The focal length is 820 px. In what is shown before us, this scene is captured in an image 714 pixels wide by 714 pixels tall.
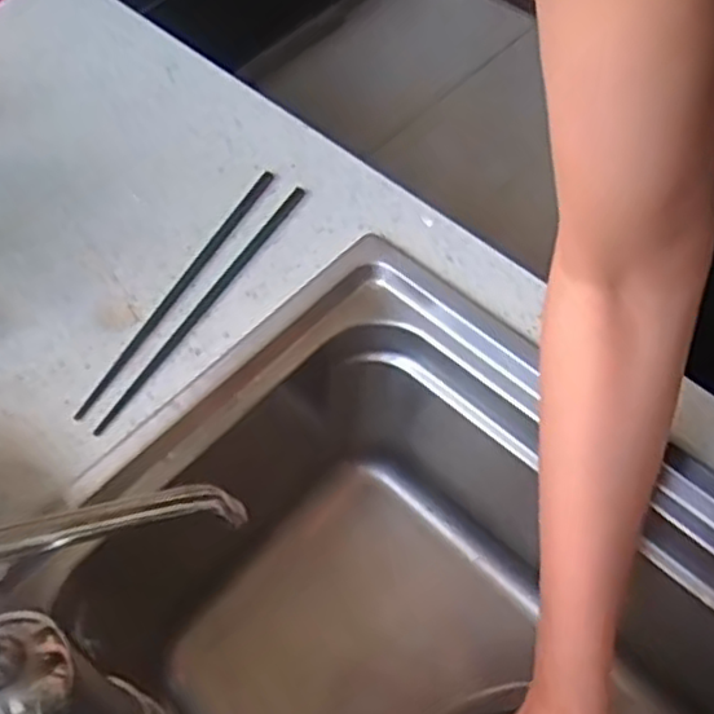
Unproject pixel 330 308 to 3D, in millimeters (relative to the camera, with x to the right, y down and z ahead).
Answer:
(-18, -34, 577)

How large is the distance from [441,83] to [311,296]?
1.590m

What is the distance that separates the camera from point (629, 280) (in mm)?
409

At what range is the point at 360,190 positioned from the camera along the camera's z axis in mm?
637

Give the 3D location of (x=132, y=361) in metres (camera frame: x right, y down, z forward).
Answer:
(-0.151, 0.003, 0.557)

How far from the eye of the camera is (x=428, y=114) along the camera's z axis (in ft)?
6.507

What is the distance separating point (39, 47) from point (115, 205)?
0.695ft

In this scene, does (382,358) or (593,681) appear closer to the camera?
(593,681)

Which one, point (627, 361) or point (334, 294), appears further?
point (334, 294)

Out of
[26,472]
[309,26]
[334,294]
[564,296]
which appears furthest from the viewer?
[309,26]

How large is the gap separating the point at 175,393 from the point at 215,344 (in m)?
0.046

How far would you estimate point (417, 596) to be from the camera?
69.8 centimetres

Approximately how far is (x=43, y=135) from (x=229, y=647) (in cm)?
44.2

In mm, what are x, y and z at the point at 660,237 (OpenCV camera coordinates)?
(139, -55, 376)

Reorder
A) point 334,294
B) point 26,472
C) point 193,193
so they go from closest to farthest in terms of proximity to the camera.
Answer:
point 26,472, point 334,294, point 193,193

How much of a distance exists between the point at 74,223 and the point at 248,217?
0.437 ft

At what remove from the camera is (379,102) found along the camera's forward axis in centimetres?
196.0

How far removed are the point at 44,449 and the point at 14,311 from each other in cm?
11.4

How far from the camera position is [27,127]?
686mm

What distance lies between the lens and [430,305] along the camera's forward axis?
0.585 meters

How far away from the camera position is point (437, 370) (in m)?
0.591

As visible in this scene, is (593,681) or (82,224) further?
(82,224)

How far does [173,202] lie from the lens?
641mm
